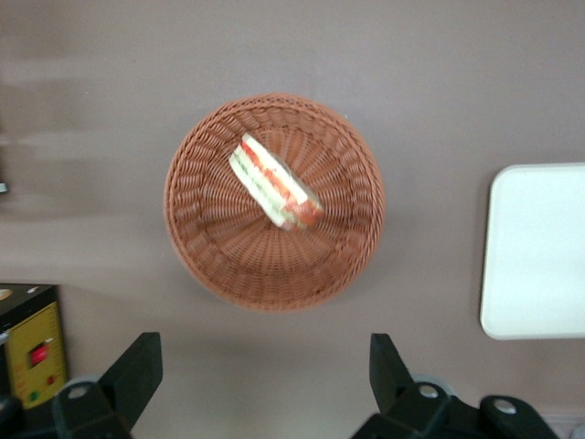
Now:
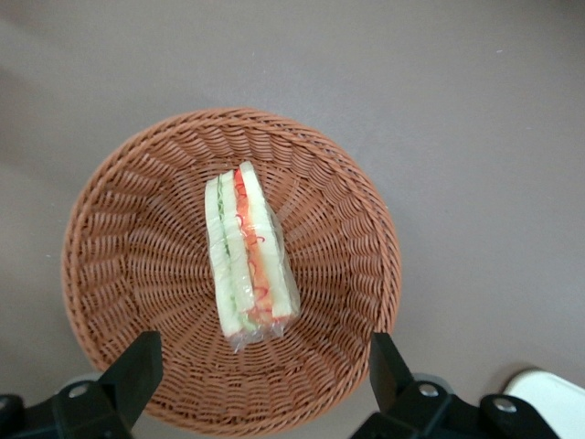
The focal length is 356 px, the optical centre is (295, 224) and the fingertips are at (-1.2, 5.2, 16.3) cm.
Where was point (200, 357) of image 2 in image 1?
[258, 267]
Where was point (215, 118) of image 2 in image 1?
[213, 118]
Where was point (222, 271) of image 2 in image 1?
[261, 196]
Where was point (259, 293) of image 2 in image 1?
[285, 196]
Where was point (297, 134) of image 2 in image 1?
[264, 101]
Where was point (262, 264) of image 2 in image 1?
[280, 181]
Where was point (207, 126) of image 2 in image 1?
[212, 125]
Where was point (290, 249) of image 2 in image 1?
[298, 173]
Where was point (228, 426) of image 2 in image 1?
[285, 304]
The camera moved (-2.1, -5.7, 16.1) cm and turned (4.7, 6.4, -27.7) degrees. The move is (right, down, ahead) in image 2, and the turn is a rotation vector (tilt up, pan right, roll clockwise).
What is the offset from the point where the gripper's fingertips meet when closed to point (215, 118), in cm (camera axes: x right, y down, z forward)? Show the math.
Match in image 1: (213, 118)
Lens distortion: small
Corrected for the turn = (213, 118) rotated by (-4.7, -6.4, 27.7) degrees = (227, 111)
Disparity in x = 227 - 215 = 12 px
Pixels from centre = 227 - 295 = -68 px
Depth = (focal length * move right - pixels from centre * move ahead) / disparity = (356 * (-2.1) - (-68) * 16.1) / 12 = (-747.6 - (-1094.8)) / 12 = 347.2 / 12 = 28.9 cm
Right of the camera = (x - centre x) * depth / focal length = (215 - 295) * 28.9 / 356 = -6.5 cm
Down from the camera = (y - centre y) * depth / focal length = (118 - 224) * 28.9 / 356 = -8.6 cm
Offset = (right, down, depth) - fingertips = (-6.5, -8.6, 28.9) - (-1.2, 5.2, 16.3) = (-5.3, -13.8, 12.6) cm
Is that point where the fingertips would close? no
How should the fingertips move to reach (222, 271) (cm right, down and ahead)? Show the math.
Match in image 1: (261, 196)
Lens distortion: small
Corrected for the turn = (261, 196) rotated by (-4.7, -6.4, 27.7) degrees = (232, 202)
Disparity in y = 202 - 271 = -69 px
Pixels from centre = 202 - 224 = -22 px
Depth = (focal length * move down - pixels from centre * move ahead) / disparity = (356 * (-5.7) - (-22) * 16.1) / (-69) = (-2029.2 - (-354.2)) / (-69) = -1675 / (-69) = 24.3 cm
Right of the camera = (x - centre x) * depth / focal length = (222 - 295) * 24.3 / 356 = -5.0 cm
Down from the camera = (y - centre y) * depth / focal length = (271 - 224) * 24.3 / 356 = 3.2 cm
Offset = (right, down, depth) - fingertips = (-5.0, 3.2, 24.3) - (-1.2, 5.2, 16.3) = (-3.8, -2.0, 8.0) cm
Is that point where the fingertips would close? no
